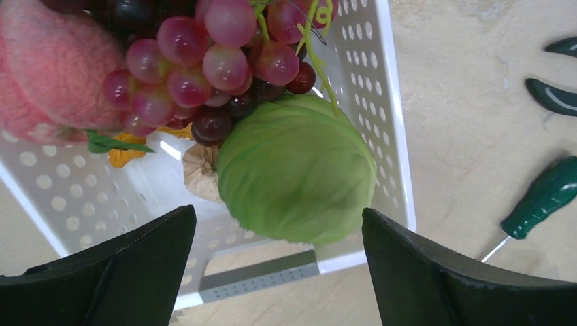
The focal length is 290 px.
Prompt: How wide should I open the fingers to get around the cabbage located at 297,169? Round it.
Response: Approximately 9 cm

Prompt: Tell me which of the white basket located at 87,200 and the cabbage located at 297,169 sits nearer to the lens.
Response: The cabbage

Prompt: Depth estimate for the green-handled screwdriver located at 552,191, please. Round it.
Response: Approximately 25 cm

